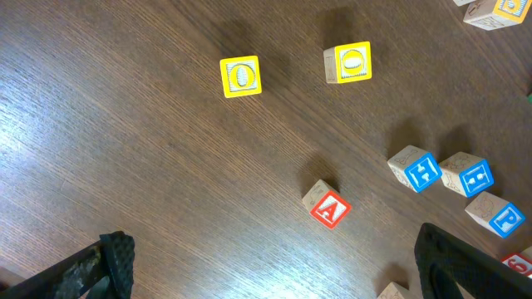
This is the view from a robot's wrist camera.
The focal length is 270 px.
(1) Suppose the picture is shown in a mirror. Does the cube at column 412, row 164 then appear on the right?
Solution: no
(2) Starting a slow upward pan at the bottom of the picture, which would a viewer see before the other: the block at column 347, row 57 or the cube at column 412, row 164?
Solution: the cube
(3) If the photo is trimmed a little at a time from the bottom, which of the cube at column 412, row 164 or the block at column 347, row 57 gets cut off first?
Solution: the cube
